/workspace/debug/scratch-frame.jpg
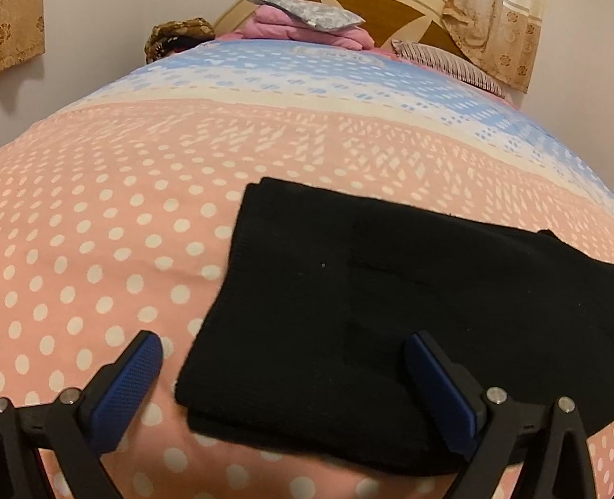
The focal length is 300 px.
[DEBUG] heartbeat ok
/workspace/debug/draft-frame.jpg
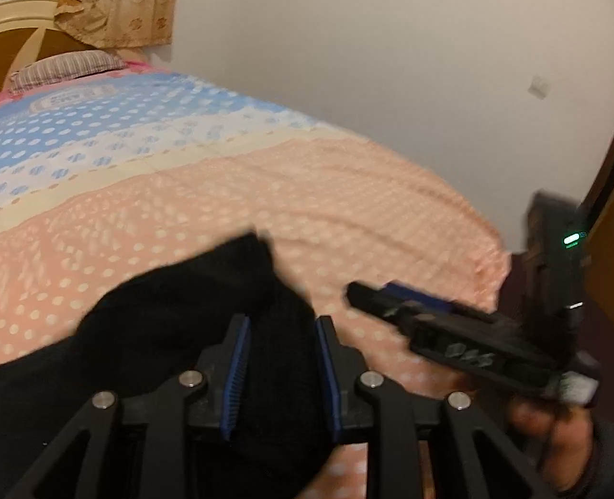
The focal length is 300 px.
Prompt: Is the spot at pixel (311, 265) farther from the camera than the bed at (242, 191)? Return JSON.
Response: {"answer": false}

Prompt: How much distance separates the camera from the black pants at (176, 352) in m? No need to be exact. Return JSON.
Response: {"answer_m": 0.12}

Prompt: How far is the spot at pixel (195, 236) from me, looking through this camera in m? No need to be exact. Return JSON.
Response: {"answer_m": 0.26}

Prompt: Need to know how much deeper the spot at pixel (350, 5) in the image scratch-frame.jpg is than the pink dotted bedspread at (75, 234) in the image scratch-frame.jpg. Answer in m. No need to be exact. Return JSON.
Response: {"answer_m": 1.08}

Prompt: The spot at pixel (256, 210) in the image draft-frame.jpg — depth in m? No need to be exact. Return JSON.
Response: {"answer_m": 0.32}

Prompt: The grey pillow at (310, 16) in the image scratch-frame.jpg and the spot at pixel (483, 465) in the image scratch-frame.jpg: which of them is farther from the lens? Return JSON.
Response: {"answer": "grey pillow at (310, 16) in the image scratch-frame.jpg"}

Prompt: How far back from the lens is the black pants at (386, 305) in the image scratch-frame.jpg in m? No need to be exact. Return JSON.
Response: {"answer_m": 0.12}

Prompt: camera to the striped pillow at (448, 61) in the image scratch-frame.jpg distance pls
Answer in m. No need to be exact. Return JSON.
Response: {"answer_m": 1.19}

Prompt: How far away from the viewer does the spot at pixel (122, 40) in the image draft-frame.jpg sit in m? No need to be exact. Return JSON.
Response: {"answer_m": 1.11}

